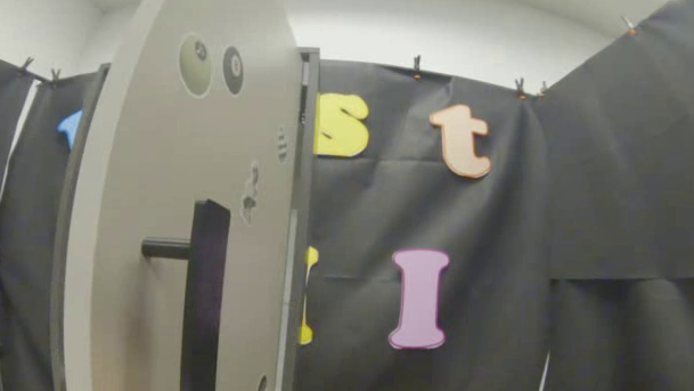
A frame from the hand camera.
Estimate the distance between the camera and the point at <13, 221>. Roughly is fine. Reply in plain English.

88 cm or so.

Need depth of the point at <385, 125> from the camera. Roughly is fine. Reply in plain English.

About 115 cm from the camera.

How much more distant from the viewpoint is the point at <349, 135> than the grey shoe cabinet door at <152, 203>? Roughly is fine. Reply in plain English.

Close to 94 cm.

